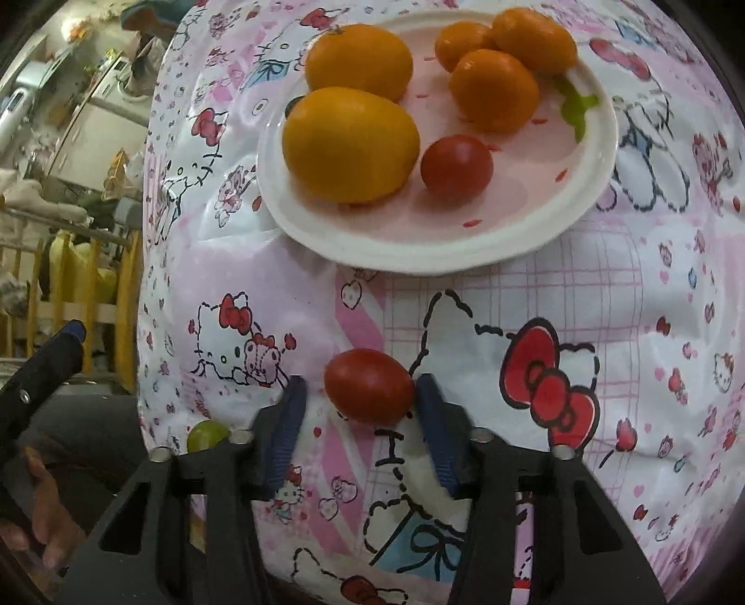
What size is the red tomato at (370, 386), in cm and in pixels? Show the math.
Actual size: about 3.8 cm
Opposite edges: (324, 377), (414, 395)
Apparent size = sqrt((414 - 324)^2 + (395 - 377)^2) = 92 px
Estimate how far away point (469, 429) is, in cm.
8.1
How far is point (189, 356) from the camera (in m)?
0.165
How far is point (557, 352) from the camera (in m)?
0.094
